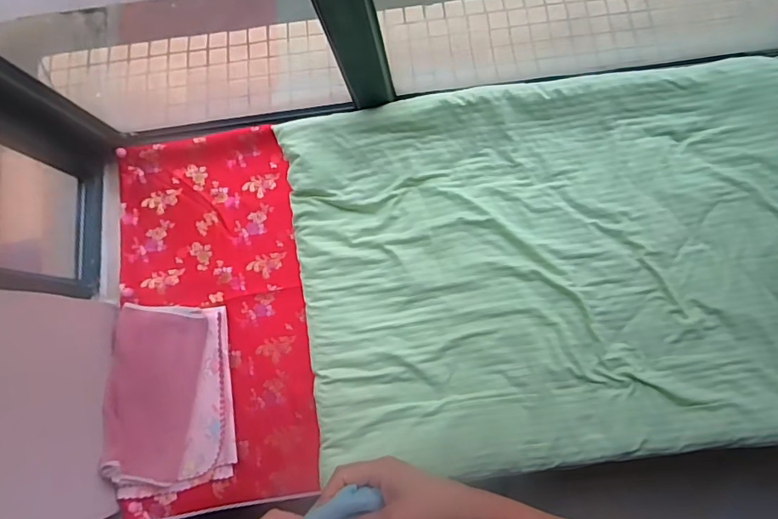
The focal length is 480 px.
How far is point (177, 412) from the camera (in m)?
0.96
